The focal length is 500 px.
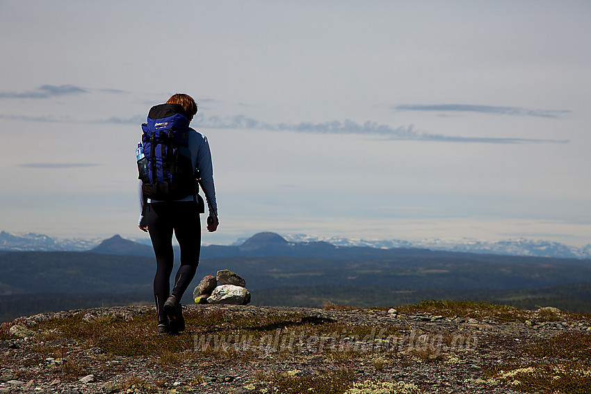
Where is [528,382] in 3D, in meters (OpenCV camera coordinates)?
(3.73, 2.97, 7.97)

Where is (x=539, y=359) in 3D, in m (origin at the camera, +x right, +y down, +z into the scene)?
(4.84, 3.23, 9.90)

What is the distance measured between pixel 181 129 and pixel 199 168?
3.09ft

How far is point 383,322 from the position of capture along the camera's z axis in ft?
48.5

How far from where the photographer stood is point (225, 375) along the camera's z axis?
8672 mm

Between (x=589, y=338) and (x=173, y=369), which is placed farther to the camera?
(x=589, y=338)

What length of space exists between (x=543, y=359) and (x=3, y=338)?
39.1 ft

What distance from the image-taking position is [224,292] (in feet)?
64.4

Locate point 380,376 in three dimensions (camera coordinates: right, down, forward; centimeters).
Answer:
(145, 307, 851)

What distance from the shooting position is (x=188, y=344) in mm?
10750

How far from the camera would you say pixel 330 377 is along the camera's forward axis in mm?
8406

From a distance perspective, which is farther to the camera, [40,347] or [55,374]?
[40,347]

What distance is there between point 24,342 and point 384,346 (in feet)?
26.9

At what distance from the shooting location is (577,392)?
7414 millimetres

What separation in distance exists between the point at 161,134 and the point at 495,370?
302 inches

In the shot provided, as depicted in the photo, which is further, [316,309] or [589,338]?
[316,309]

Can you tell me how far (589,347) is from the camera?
1040 cm

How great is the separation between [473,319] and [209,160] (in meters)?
10.6

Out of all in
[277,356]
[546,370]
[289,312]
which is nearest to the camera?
[546,370]

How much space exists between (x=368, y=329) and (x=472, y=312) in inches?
257

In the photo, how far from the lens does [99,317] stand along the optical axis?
45.9ft

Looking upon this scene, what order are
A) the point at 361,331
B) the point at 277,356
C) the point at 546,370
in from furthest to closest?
the point at 361,331, the point at 277,356, the point at 546,370

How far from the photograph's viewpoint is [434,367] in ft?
30.6
